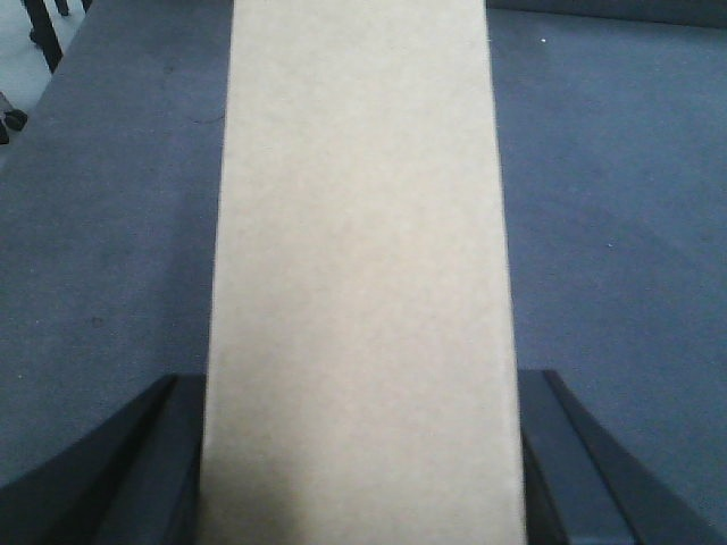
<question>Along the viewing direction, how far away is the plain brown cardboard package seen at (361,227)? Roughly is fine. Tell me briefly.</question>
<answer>Somewhere near 90 millimeters.</answer>
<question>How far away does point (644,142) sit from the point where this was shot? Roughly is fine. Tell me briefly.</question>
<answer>Maybe 637 millimeters.</answer>
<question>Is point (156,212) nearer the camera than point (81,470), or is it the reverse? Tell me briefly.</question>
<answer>Point (81,470) is the nearer one.</answer>
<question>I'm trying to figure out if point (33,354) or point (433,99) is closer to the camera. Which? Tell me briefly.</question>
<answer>Point (433,99) is closer to the camera.</answer>
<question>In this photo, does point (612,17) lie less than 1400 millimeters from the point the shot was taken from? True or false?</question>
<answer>True</answer>
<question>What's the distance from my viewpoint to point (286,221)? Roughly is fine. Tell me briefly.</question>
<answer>That's 91 millimeters.</answer>
